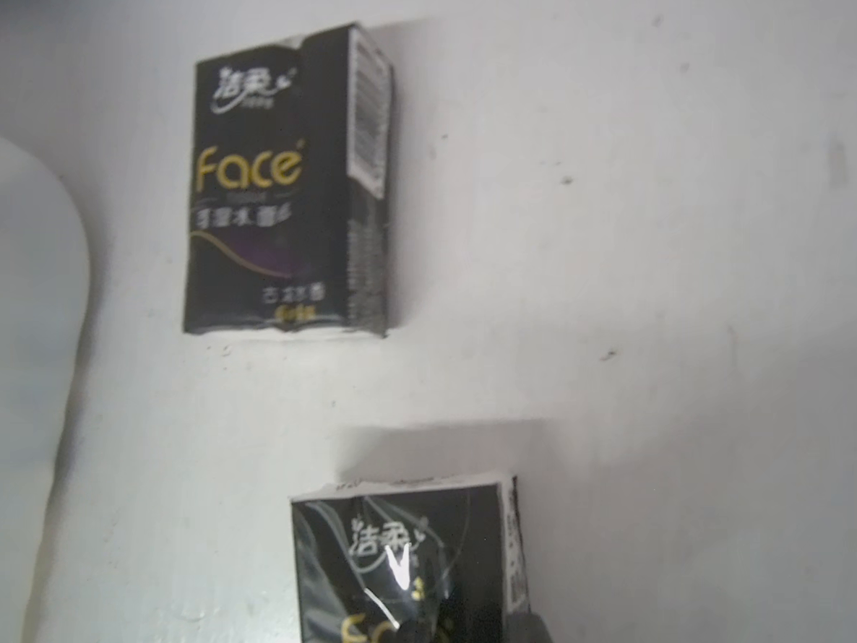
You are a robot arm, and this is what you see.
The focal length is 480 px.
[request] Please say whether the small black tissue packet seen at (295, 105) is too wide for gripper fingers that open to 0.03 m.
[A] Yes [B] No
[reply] A
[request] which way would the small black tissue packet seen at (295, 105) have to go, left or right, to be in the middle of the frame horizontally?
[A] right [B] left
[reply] A
